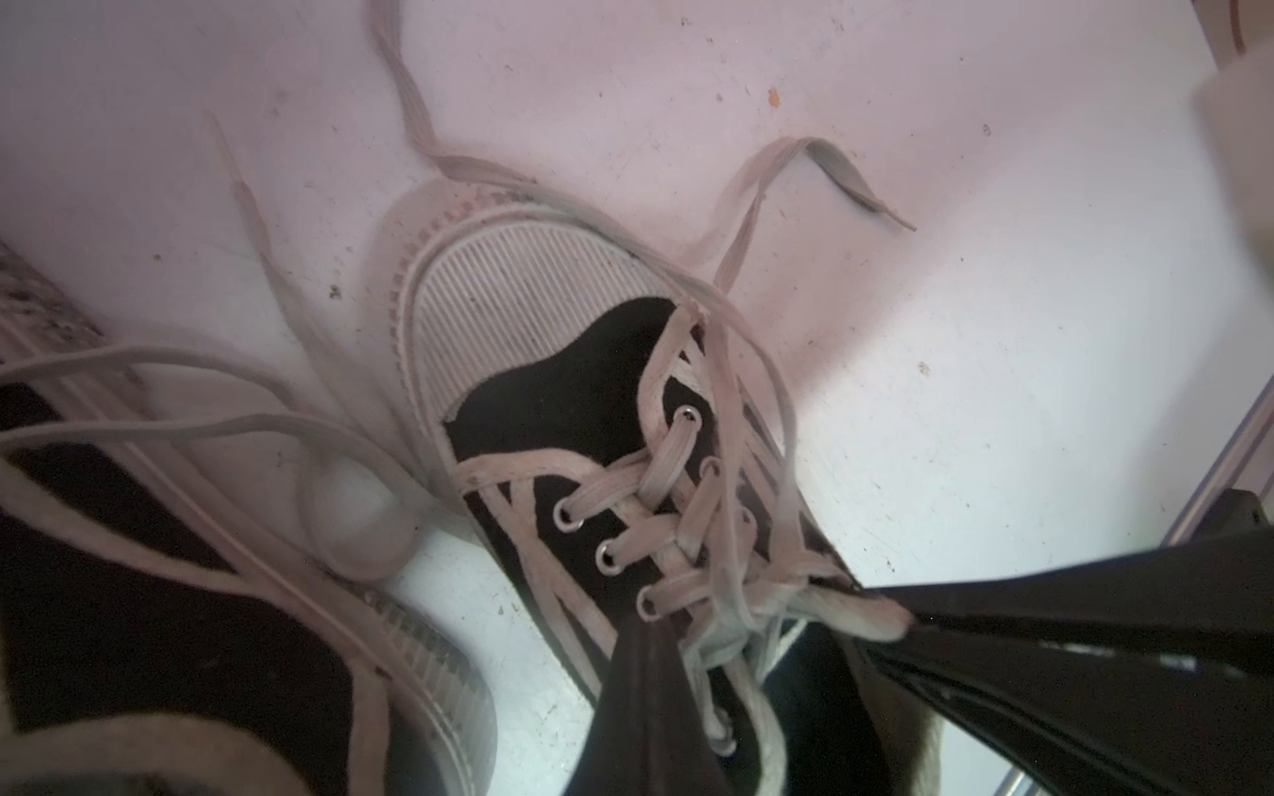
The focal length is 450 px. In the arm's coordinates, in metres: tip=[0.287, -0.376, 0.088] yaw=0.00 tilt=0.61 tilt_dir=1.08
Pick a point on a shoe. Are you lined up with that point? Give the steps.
Shoe: pixel (196, 664)
Going straight down, the gripper lands at: (607, 596)
Offset right in the picture ≈ -0.080 m
Offset up in the picture ≈ 0.005 m (as if seen from straight overhead; perspective puts the point's pixel below the landing spot)
Picture right, in the arm's axes = (cos(yaw), sin(yaw)) = (cos(0.00), sin(0.00)) = (1.000, 0.000)
Picture up, in the arm's axes = (-sin(yaw), cos(yaw)) = (0.000, 1.000)
Move = offset right × picture right + offset up × picture up = -0.080 × (1.000, 0.000) + 0.005 × (0.000, 1.000) = (-0.080, 0.005) m
New position = tip + move = (0.287, -0.376) + (-0.080, 0.005) = (0.207, -0.371) m
Length of the move = √((-0.080)² + 0.005²) = 0.080 m
Lined up (within 0.02 m)? 0.080 ≥ 0.02, so no
